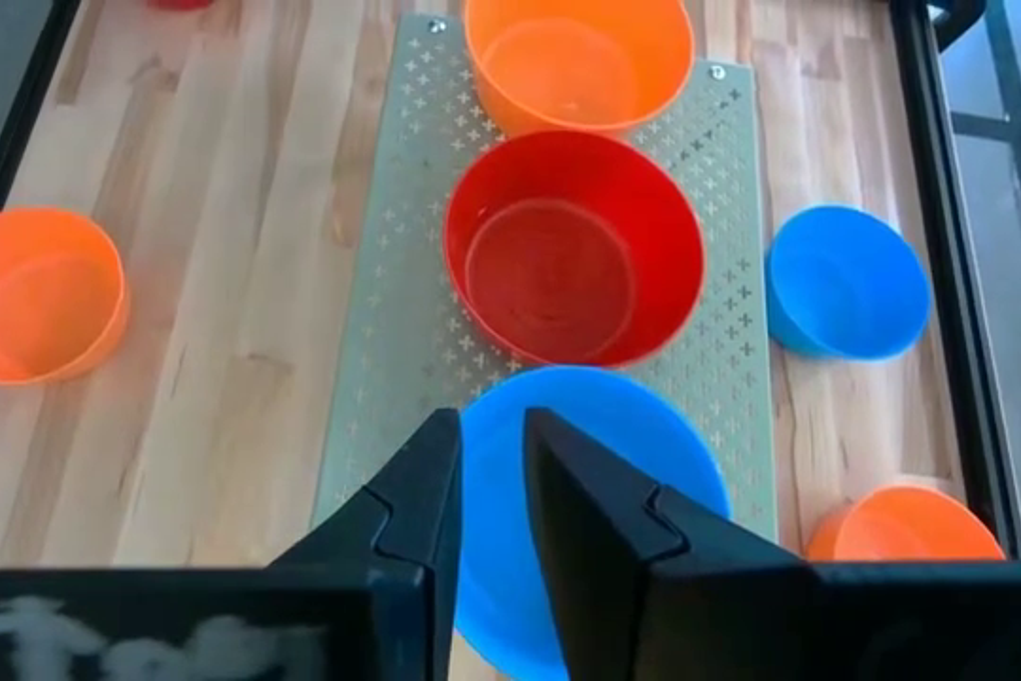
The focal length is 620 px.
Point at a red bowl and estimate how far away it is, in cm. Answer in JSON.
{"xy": [573, 235], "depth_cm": 31.8}
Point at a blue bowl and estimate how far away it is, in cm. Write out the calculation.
Pixel: (847, 284)
Opposite edges: (847, 209), (847, 358)
Span in pixels = 358 - 209 = 149 px
True span ≈ 11.3 cm
Distance = focal length × true span / span in pixels = 620 × 11.3 / 149 = 47.0 cm
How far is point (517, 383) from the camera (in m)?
0.245
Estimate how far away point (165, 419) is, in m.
0.411
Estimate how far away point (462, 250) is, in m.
0.298
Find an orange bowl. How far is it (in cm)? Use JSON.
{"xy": [906, 523], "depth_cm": 41.8}
